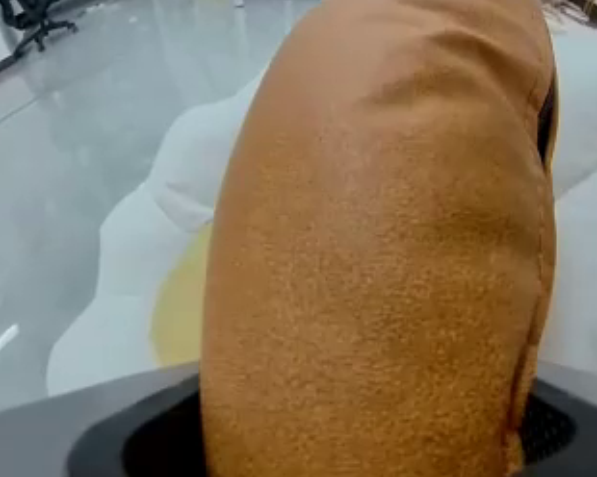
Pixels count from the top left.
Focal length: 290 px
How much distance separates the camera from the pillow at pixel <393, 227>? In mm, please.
72

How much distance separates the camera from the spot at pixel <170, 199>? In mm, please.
476

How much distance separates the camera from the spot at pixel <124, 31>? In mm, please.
1861

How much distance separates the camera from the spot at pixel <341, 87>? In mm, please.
76

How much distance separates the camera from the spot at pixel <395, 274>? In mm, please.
71

